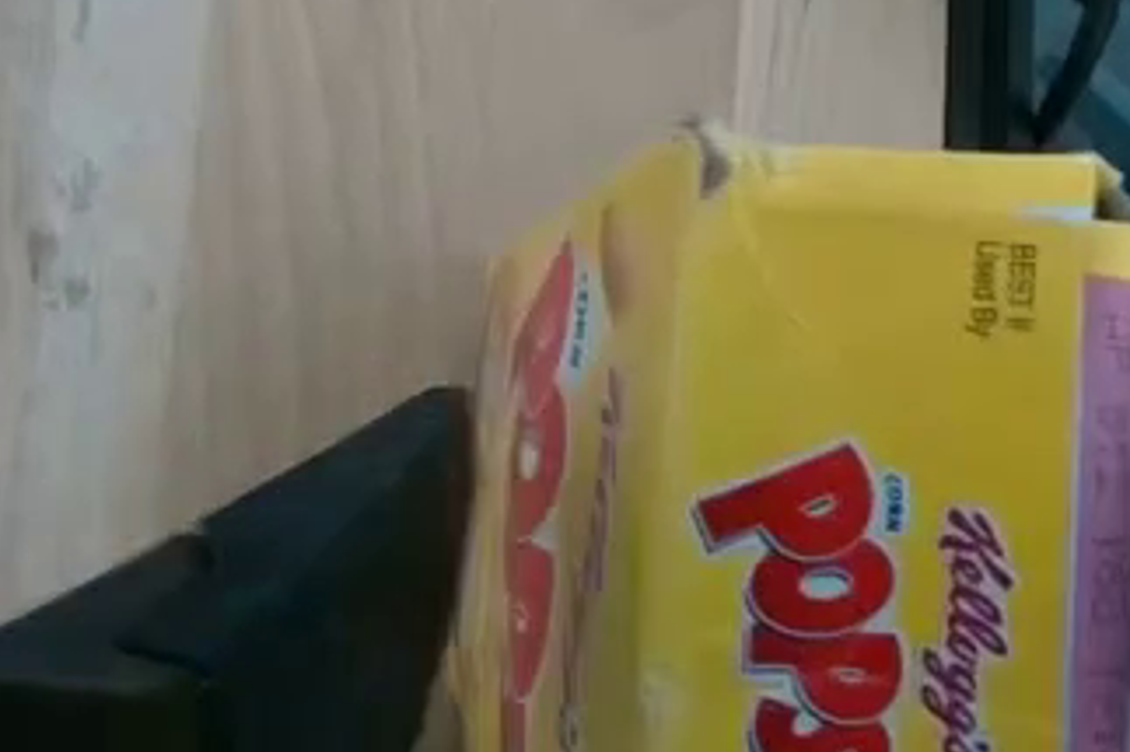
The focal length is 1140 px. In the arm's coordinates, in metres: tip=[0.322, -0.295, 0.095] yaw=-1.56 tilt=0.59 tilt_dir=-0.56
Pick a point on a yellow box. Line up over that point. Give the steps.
Yellow box: pixel (799, 620)
Spot straight below the gripper: (785, 422)
Gap right in the picture ≈ -0.010 m
Gap up in the picture ≈ -0.014 m
Picture right, in the arm's axes = (cos(yaw), sin(yaw)) = (cos(-1.56), sin(-1.56)) = (0.011, -1.000)
Picture up, in the arm's axes = (-sin(yaw), cos(yaw)) = (1.000, 0.011)
Move = gap right × picture right + gap up × picture up = -0.010 × (0.011, -1.000) + (-0.014) × (1.000, 0.011) = (-0.014, 0.010) m
New position = tip + move = (0.322, -0.295) + (-0.014, 0.010) = (0.308, -0.285) m
Distance to move = √((-0.014)² + 0.010²) = 0.017 m
Already lined up (within 0.02 m)? 0.017 < 0.02, so yes
